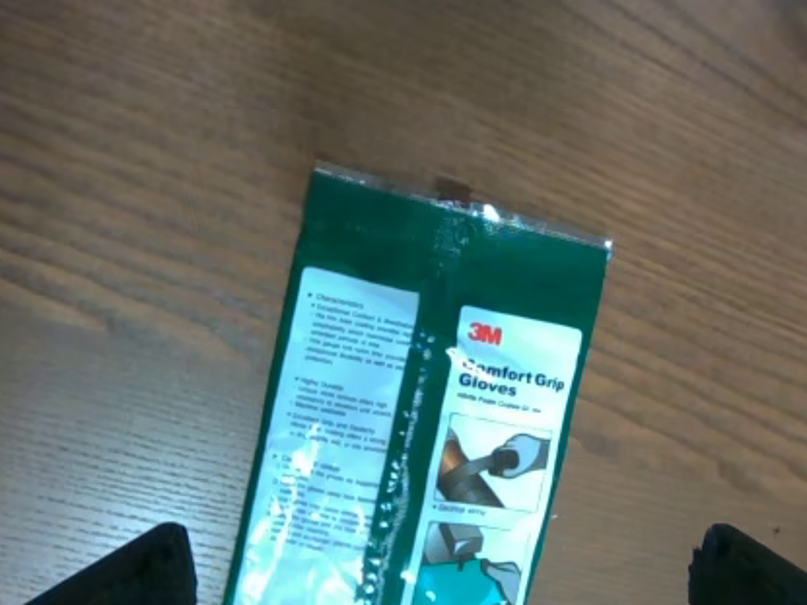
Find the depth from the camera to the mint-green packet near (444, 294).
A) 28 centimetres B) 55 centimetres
A
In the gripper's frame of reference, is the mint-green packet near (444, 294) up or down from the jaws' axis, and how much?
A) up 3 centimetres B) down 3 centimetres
B
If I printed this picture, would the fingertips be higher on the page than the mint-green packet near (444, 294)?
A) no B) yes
A
